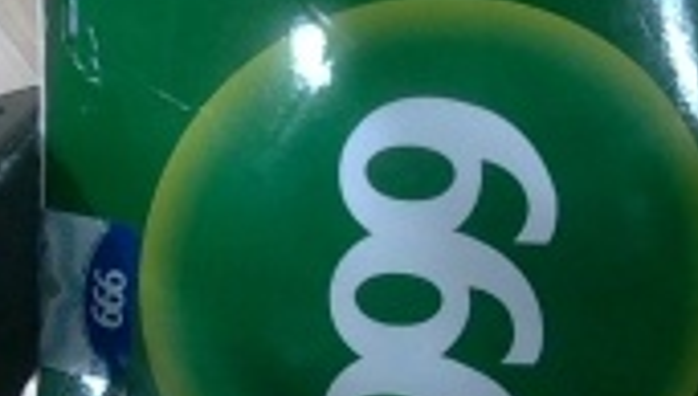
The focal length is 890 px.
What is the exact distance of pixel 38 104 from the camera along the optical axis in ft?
0.293

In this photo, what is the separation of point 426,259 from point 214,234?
0.020m

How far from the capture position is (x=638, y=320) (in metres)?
0.085

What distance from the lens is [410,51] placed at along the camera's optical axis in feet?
0.256

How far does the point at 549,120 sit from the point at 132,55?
38mm

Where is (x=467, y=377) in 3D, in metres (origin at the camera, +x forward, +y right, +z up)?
(0.086, 0.011, -0.017)

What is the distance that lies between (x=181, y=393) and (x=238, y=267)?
1.4 centimetres

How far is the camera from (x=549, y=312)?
0.084 meters

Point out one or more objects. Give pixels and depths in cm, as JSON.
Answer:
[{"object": "green carton", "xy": [438, 222], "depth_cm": 8.2}]

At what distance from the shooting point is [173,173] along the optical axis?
0.264ft

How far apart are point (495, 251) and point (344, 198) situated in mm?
15

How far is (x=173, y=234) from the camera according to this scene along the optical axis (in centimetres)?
8.2

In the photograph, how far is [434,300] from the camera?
0.084 m

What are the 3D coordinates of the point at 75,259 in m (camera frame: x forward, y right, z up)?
(0.085, -0.026, -0.006)

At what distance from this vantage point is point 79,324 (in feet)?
0.282
